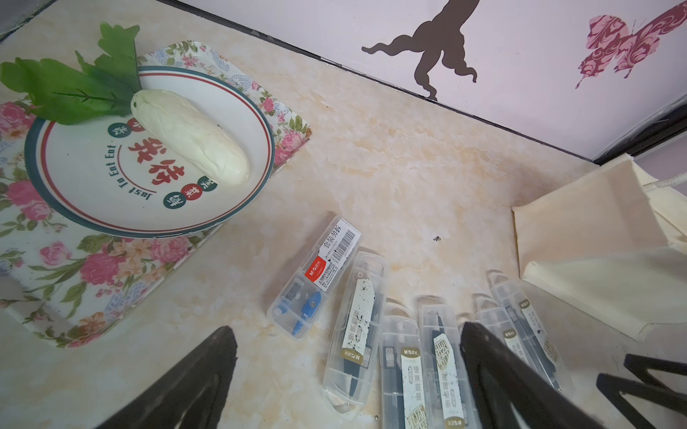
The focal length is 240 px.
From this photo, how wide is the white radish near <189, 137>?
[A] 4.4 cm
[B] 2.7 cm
A
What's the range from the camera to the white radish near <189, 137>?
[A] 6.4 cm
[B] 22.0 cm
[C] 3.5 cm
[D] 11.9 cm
B
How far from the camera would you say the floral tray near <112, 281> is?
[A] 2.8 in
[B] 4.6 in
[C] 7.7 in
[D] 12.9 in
C
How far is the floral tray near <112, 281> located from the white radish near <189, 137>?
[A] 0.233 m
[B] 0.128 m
B
